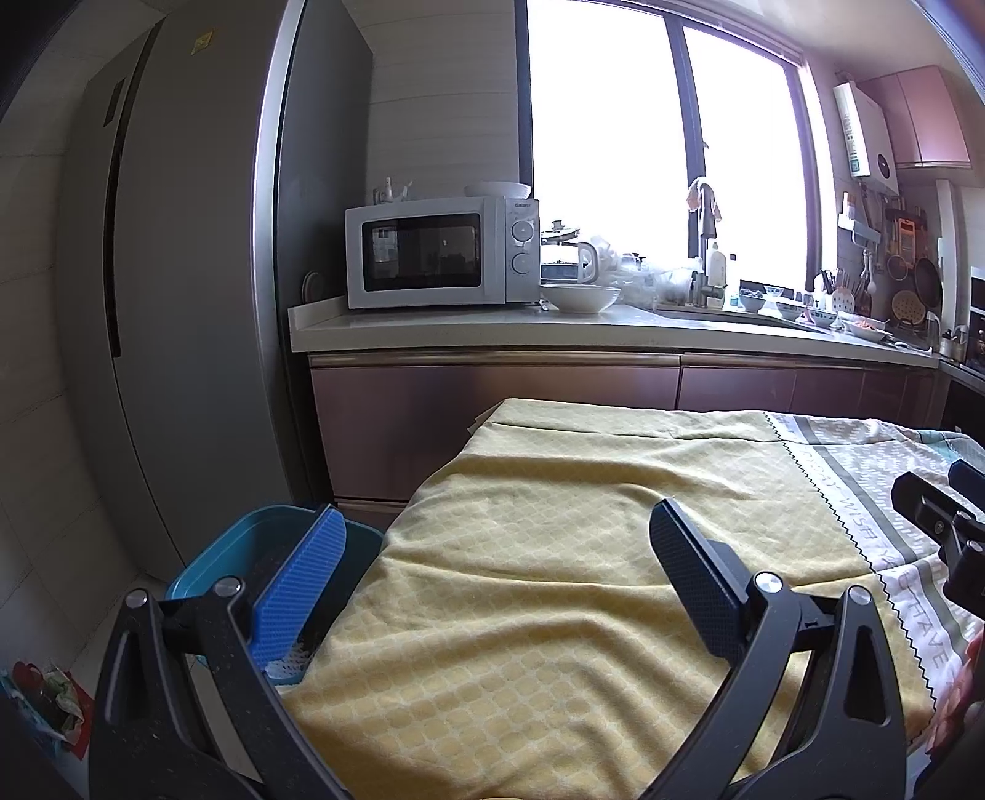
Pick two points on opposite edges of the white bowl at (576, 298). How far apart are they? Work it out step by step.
Real span ≈ 15.7 cm
Opposite edges: (544, 297), (615, 300)
Span in pixels = √((615 - 544)² + (300 - 297)²) = 71 px
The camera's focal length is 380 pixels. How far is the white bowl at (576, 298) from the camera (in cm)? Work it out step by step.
Distance from the camera = focal length × real span / span in pixels = 380 × 15.7 / 71 = 84.0 cm
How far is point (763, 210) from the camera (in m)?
1.179
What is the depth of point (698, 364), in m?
0.672
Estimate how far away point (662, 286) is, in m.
1.105
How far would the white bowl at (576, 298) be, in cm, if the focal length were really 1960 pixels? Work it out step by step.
Distance from the camera = focal length × real span / span in pixels = 1960 × 15.7 / 71 = 433.4 cm
